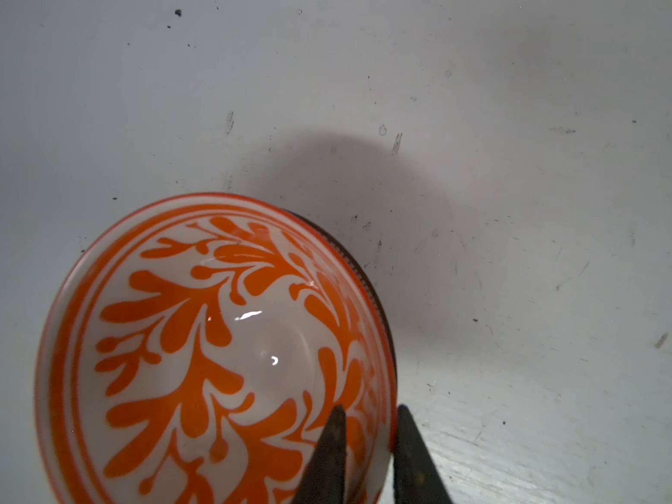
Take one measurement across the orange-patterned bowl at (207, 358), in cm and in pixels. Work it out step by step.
True size ≈ 10.7 cm
Edge pixels: (38, 355), (393, 355)
Size in pixels = 393 - 38 = 355 px
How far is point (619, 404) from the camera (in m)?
0.140
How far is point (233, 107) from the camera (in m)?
0.170
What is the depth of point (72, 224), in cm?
17.8
